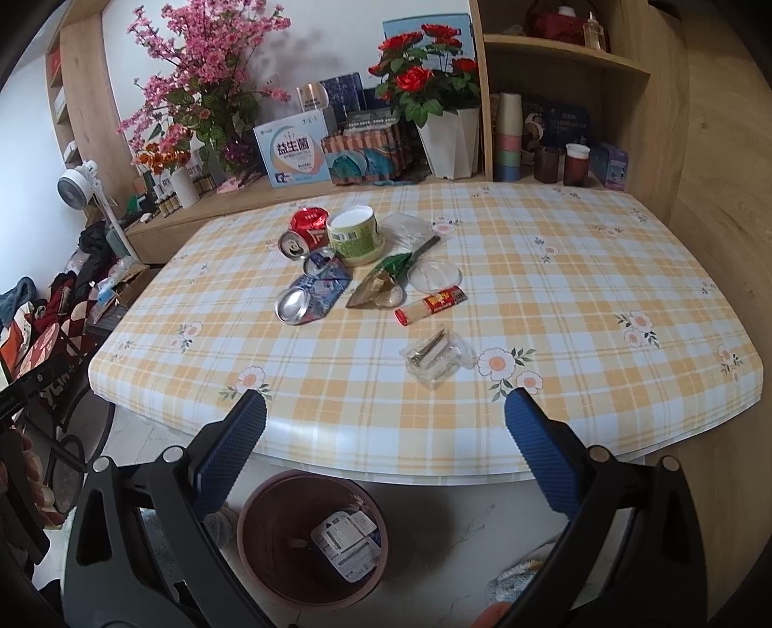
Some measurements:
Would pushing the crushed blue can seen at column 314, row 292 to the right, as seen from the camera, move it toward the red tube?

yes

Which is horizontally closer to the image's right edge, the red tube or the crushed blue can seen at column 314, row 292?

the red tube

